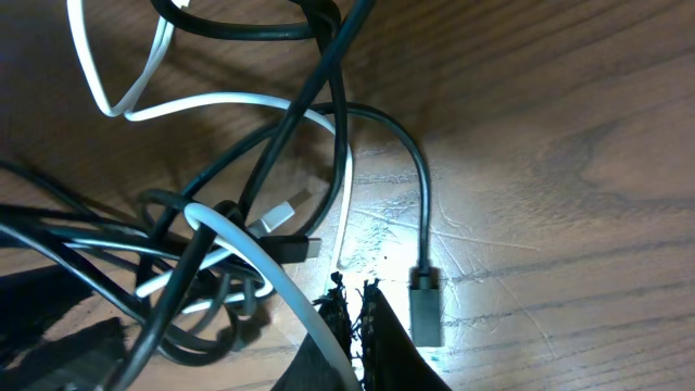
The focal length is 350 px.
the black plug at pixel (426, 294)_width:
1.4 centimetres.
